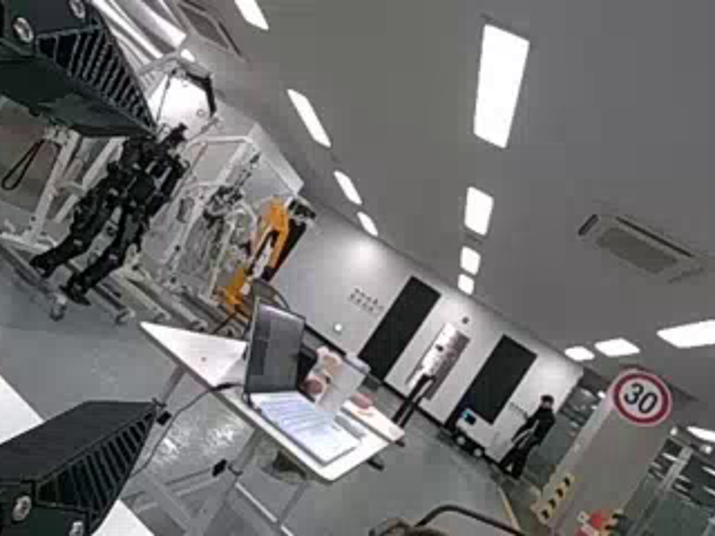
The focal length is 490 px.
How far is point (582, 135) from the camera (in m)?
3.066
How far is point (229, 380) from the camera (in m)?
1.194
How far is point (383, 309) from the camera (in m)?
8.341
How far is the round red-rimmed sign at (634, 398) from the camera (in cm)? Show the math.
Actual span ≈ 49.0 cm
Opposite edges: (613, 398), (671, 398)
Span in the image = 671 − 613 = 58 px
Depth = focal length × actual span / span in the image = 490 × 49.0 / 58 = 414.0 cm
